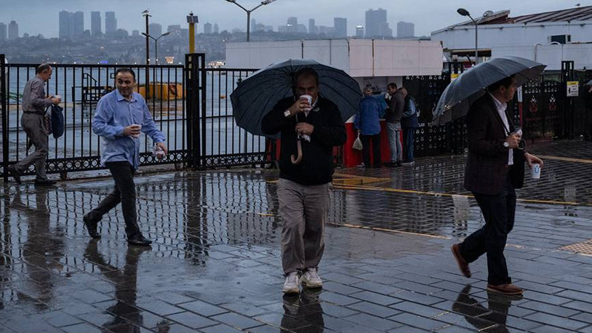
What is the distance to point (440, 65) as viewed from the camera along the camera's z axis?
18391 mm

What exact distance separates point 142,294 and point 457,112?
2833 mm

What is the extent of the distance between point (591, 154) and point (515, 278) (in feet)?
44.5

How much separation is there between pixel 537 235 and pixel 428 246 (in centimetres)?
141

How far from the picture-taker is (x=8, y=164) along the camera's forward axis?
14.1 meters

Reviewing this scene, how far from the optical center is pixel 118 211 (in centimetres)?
1124

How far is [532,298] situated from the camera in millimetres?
6965

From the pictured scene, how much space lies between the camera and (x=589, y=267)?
26.3 ft

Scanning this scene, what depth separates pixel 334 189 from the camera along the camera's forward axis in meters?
13.7

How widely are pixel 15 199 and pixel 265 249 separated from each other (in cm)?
474

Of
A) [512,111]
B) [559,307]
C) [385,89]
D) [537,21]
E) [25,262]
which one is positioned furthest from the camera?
[537,21]

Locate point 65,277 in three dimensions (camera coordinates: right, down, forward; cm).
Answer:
(-190, 91, 757)

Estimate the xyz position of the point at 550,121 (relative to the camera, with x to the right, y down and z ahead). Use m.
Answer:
(6.75, -1.18, 24.31)

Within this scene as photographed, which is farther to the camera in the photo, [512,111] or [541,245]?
[512,111]

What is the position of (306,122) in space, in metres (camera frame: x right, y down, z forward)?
(0.08, -0.33, 6.97)

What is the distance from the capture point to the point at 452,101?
7.01 metres

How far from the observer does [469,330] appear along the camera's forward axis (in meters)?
6.10

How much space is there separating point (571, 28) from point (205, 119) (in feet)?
132

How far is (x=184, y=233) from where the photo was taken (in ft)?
31.9

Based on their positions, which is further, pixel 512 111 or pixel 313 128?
pixel 512 111

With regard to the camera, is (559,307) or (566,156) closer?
(559,307)

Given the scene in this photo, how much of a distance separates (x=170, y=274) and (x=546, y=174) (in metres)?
10.1

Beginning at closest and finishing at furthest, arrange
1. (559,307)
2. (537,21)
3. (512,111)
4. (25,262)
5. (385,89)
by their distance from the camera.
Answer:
1. (559,307)
2. (25,262)
3. (385,89)
4. (512,111)
5. (537,21)
